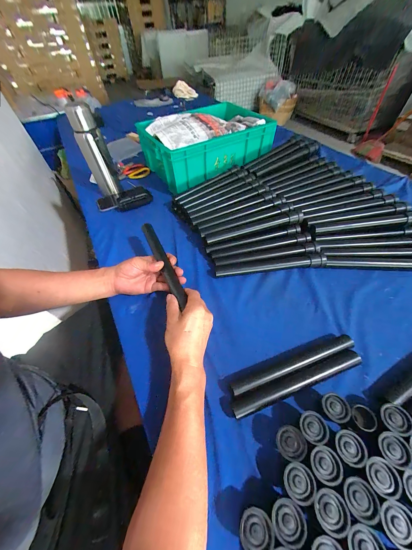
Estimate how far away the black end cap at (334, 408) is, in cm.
28.8
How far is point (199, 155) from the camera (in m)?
0.657
